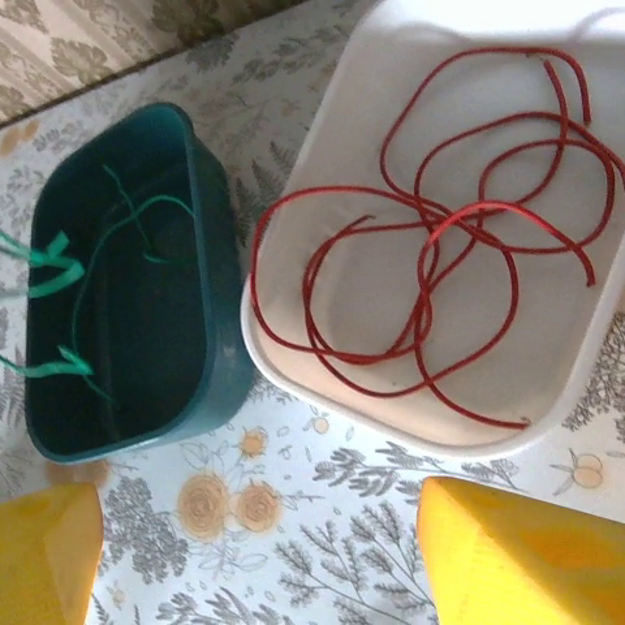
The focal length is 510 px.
Q: To centre the teal bin @ [159, 331], which direction would be counterproductive to pan, right or left?
[a] left
[b] right
A: b
Q: Suppose the image is cut down the middle and the two halves trade places. Would the teal bin @ [159, 331] then sit in the left-hand half?
[a] yes
[b] no
A: b
